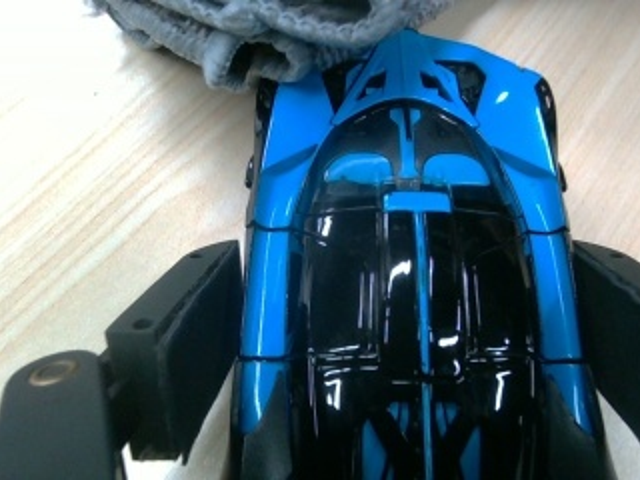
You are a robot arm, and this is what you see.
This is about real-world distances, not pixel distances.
Between point (487, 287) and point (523, 41), the distance is four inches.
The z-distance from the camera to the car near (415, 249) is three inches.
The estimated depth of point (569, 265) from the camera is three inches.
